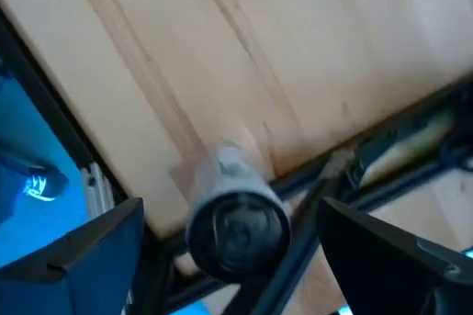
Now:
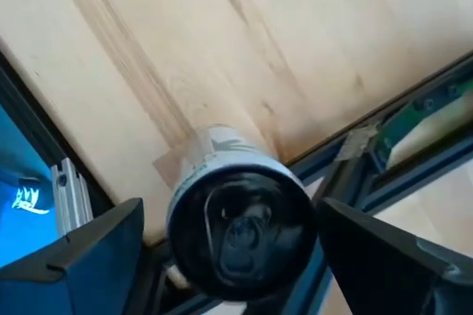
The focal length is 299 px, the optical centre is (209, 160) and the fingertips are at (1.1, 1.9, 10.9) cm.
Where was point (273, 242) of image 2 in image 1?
[260, 242]
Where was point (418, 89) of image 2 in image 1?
[394, 119]
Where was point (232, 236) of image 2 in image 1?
[232, 238]
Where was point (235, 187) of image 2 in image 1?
[237, 208]
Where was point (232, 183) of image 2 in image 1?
[235, 205]
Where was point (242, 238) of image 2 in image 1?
[238, 239]
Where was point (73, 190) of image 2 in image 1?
[100, 190]
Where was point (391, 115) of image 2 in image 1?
[368, 140]
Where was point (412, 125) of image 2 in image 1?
[384, 149]
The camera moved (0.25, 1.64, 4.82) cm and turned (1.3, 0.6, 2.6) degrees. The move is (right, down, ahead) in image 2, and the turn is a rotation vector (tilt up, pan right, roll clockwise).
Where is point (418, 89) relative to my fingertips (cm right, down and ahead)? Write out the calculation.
Same point in image 1: (394, 119)
Lens distortion: small
With the camera's turn undone = (394, 119) rotated by (-1.3, -0.6, -2.6) degrees = (387, 118)
Disparity in x = 387 - 418 = -31 px
Pixels from centre = 387 - 209 = 178 px
Depth = (focal length * move right - pixels from centre * move ahead) / disparity = (299 * 0.25 - 178 * 4.82) / (-31) = (74.75 - 857.96) / (-31) = -783.21 / (-31) = 25.3 cm
Right of the camera: about 17.9 cm
Down from the camera: about -6.1 cm
Offset = (right, down, depth) - fingertips = (17.9, -6.1, 25.3) - (1.1, 1.9, 10.9) = (16.8, -8.0, 14.4) cm
Is that point where the fingertips would close? no
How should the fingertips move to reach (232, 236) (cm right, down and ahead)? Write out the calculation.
Same point in image 1: (232, 238)
Lens distortion: small
With the camera's turn undone = (232, 238) rotated by (-1.3, -0.6, -2.6) degrees = (233, 244)
Disparity in y = 244 - 236 = 8 px, too small to triangulate
Estimated depth: about 11.3 cm
Right of the camera = (x - centre x) * depth / focal length = (232 - 209) * 11.3 / 299 = 0.9 cm
Down from the camera = (y - centre y) * depth / focal length = (236 - 160) * 11.3 / 299 = 2.9 cm
Offset = (right, down, depth) - fingertips = (0.9, 2.9, 11.3) - (1.1, 1.9, 10.9) = (-0.2, 1.0, 0.4) cm
Is that point where the fingertips would close? maybe
